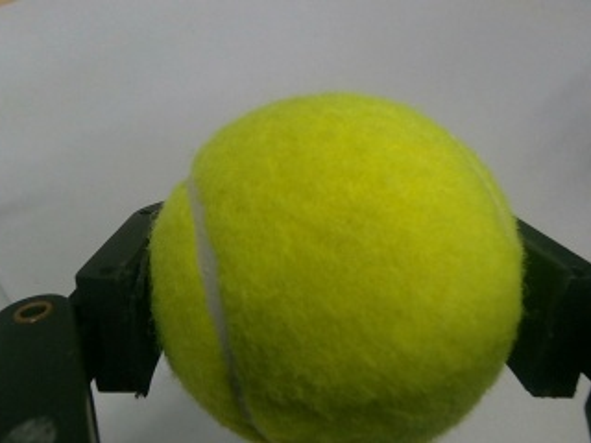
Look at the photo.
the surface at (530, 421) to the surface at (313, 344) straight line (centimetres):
24.0
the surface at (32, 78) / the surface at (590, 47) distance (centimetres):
44.9
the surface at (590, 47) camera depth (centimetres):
37.3
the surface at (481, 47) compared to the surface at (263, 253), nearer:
surface at (263, 253)
